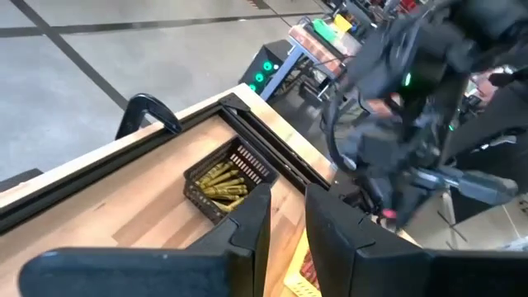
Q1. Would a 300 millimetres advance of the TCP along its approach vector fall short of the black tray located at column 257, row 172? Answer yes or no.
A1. yes

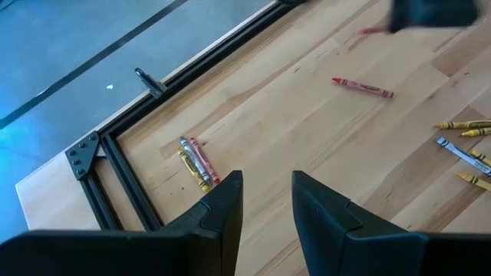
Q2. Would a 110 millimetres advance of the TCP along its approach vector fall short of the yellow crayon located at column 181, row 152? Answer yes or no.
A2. yes

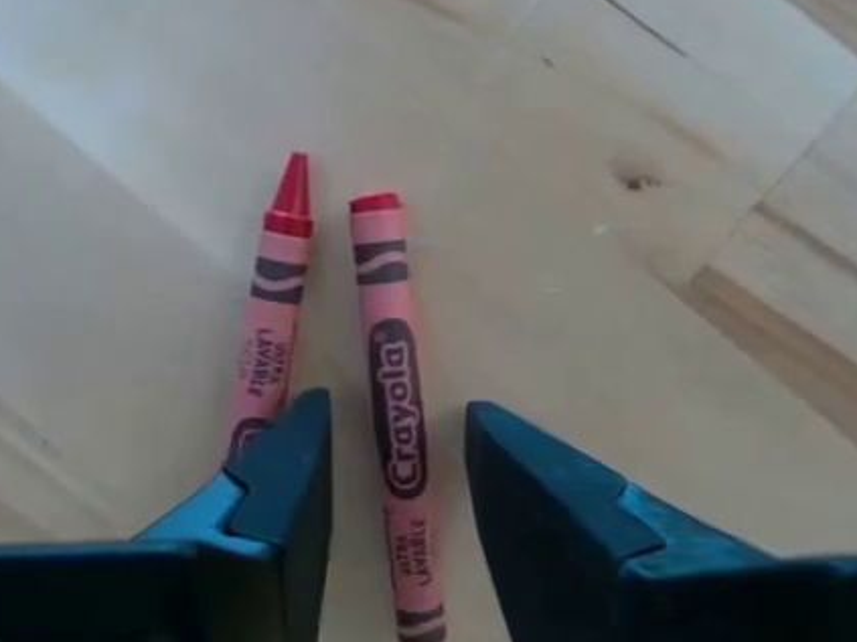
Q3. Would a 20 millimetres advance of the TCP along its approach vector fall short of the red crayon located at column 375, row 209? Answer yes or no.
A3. no

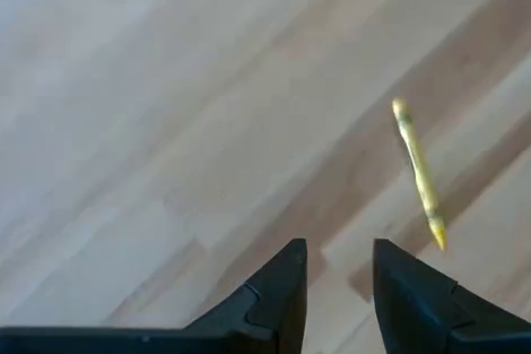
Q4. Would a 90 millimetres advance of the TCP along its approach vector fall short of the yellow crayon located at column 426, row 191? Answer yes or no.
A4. yes

